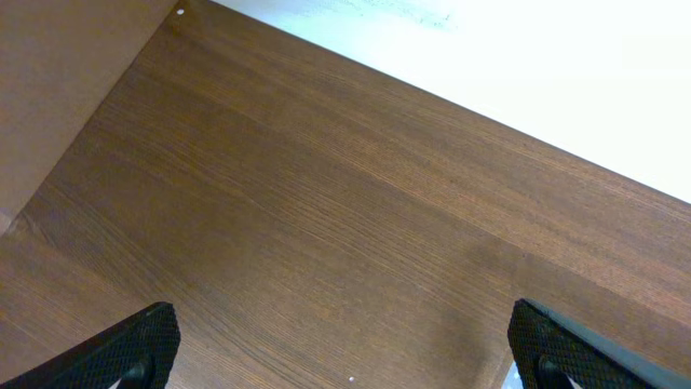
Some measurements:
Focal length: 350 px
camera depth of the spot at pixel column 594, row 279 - 0.425 m
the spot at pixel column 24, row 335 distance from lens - 0.425 m
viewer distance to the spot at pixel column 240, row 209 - 0.460 m
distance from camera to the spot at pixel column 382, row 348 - 0.410 m
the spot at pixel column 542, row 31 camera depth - 0.340 m
